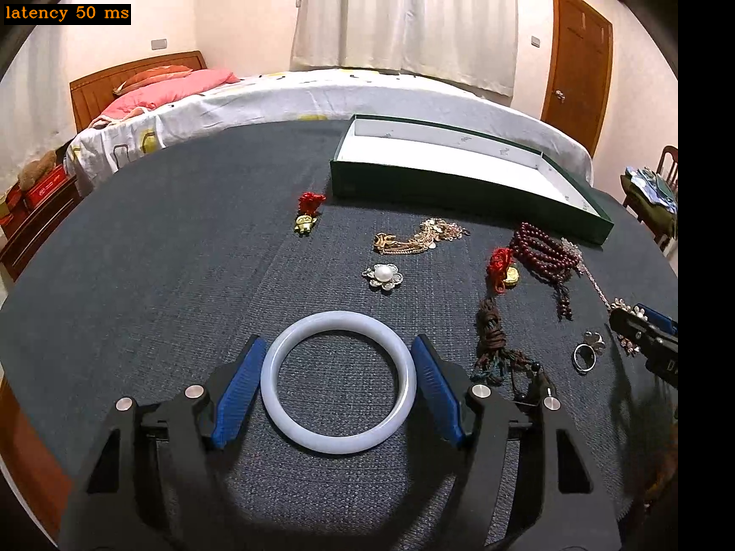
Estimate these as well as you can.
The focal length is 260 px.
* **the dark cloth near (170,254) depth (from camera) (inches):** 6.8
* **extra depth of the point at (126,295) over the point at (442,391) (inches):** 2.6
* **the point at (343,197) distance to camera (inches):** 8.7
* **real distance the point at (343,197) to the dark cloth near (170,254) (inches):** 6.0
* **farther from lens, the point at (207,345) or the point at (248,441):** point at (207,345)
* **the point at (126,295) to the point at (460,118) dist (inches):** 27.1
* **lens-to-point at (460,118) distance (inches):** 19.5
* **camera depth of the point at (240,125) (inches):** 21.5
